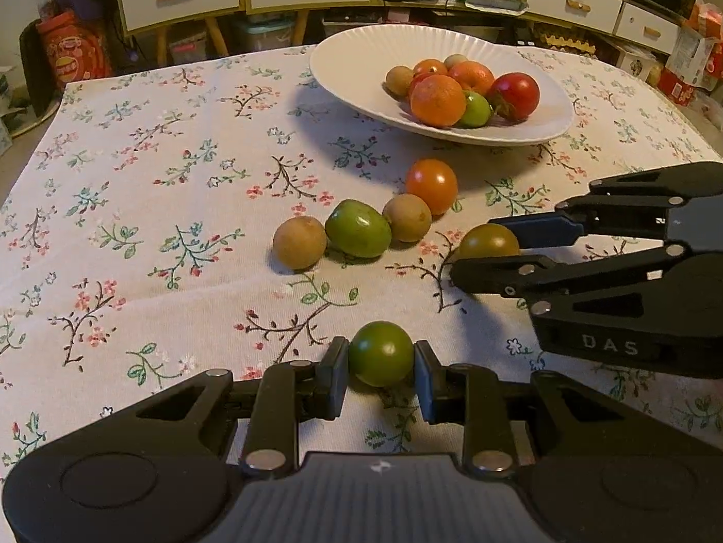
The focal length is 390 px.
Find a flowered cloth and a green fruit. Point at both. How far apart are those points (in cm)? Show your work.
Flowered cloth: pixel (129, 273), depth ≈ 18.1 cm
Green fruit: pixel (358, 231), depth ≈ 18.9 cm
Offset across the image ≈ 13.0 cm
Depth offset = 18.9 - 18.1 = 0.8 cm
Distance = sqrt(offset across the image^2 + depth offset^2) = sqrt(13.0^2 + 0.8^2) = 13.0 cm
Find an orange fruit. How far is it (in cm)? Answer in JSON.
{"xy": [438, 98], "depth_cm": 22.9}
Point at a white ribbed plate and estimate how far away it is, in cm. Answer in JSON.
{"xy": [352, 61], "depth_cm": 28.9}
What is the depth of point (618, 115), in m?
0.34
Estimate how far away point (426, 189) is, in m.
0.21
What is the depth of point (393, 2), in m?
0.98
